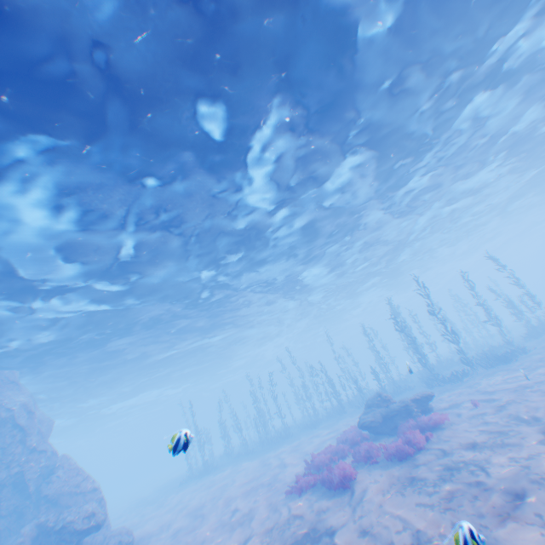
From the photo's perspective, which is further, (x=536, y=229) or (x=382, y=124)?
(x=536, y=229)

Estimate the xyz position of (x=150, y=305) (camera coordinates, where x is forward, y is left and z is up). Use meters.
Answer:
(19.39, 8.70, -2.33)

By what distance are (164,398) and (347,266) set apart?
1899 inches

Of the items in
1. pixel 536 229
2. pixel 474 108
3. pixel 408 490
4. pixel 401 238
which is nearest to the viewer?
pixel 408 490

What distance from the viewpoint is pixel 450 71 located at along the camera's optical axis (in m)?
11.7

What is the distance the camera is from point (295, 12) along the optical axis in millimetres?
7773

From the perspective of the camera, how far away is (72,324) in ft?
57.6

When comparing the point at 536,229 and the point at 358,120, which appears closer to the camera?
the point at 358,120

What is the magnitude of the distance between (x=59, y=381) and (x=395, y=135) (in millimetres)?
33303

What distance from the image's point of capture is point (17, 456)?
16078 millimetres

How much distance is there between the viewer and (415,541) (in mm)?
5859

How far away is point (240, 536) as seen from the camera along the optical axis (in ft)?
32.8

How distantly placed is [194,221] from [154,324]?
1270cm

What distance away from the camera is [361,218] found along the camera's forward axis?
67.1ft

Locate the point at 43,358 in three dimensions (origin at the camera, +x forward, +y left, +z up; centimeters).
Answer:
(2006, 1683, -630)

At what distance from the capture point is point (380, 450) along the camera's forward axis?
11.8 metres

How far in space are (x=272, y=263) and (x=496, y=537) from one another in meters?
17.6

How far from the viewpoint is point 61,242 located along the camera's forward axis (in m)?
11.6

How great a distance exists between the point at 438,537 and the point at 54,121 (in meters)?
14.0

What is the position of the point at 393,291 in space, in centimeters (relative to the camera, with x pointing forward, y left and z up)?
(5209, -2320, -366)

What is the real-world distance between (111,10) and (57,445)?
75485 millimetres

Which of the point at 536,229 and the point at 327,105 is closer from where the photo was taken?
the point at 327,105

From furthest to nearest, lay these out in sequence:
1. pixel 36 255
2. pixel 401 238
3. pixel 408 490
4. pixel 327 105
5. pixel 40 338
pixel 401 238 → pixel 40 338 → pixel 36 255 → pixel 327 105 → pixel 408 490
